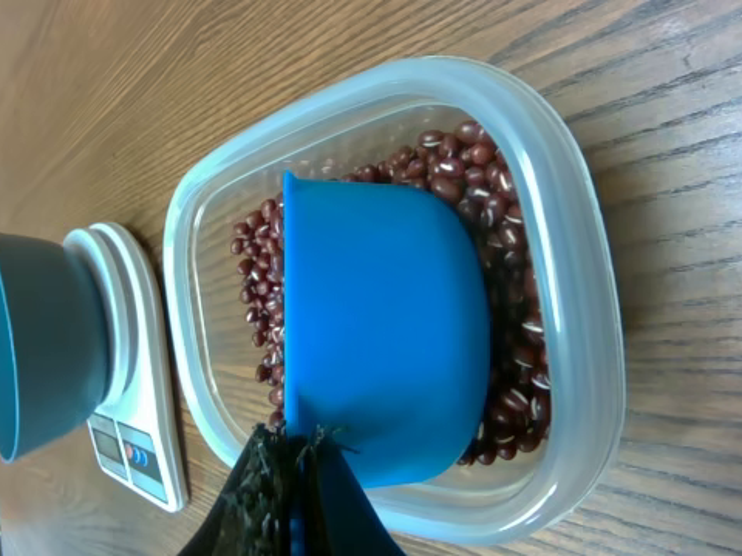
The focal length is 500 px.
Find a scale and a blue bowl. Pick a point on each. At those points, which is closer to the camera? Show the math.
Scale: pixel (130, 423), depth ≈ 38.8 cm
Blue bowl: pixel (34, 300), depth ≈ 31.3 cm
Compare the depths: 31.3 < 38.8
Answer: blue bowl
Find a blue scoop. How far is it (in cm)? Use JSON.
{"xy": [388, 314], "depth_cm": 11.2}
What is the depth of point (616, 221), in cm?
15.0
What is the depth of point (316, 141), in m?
0.152
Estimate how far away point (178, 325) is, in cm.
20.4
